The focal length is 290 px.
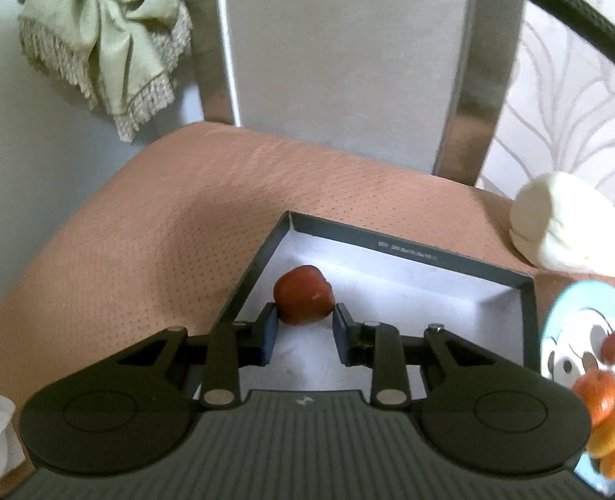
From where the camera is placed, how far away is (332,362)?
0.515ft

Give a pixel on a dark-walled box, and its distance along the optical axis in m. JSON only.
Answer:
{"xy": [455, 260], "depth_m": 0.159}

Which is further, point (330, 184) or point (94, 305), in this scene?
point (330, 184)

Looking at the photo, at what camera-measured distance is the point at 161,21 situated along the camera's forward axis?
229 millimetres

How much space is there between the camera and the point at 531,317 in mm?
134

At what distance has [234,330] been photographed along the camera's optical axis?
0.097 meters

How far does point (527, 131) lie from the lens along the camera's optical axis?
276 mm

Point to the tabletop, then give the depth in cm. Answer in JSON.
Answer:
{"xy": [150, 239], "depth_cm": 22.1}

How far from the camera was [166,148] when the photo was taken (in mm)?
321

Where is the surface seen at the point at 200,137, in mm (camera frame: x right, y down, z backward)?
(-136, -142, -333)

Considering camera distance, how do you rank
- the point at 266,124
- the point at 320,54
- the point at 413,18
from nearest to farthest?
1. the point at 413,18
2. the point at 320,54
3. the point at 266,124

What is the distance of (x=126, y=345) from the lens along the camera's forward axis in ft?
0.528

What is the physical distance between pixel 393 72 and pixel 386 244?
0.207m

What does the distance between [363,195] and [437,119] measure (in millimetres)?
135

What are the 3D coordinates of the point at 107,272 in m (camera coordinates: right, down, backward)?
(-0.164, 0.019, -0.199)

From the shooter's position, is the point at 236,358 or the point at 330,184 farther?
the point at 330,184

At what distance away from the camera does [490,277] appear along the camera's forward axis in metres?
0.156

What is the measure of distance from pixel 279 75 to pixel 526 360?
363 mm

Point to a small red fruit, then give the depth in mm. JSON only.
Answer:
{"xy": [302, 296], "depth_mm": 141}

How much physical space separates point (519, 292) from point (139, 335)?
0.250 m
